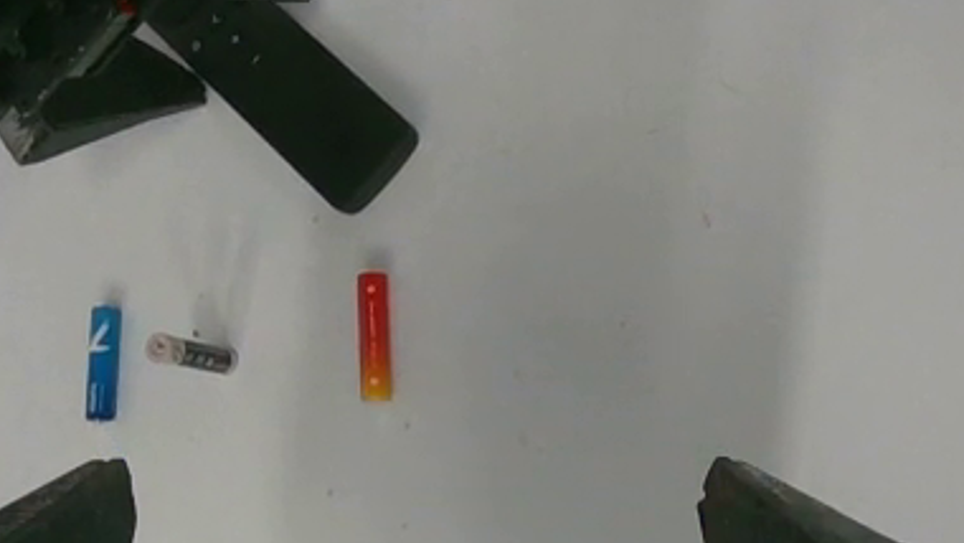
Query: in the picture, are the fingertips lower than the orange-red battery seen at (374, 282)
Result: Yes
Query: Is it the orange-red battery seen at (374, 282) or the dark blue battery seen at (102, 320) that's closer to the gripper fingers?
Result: The orange-red battery
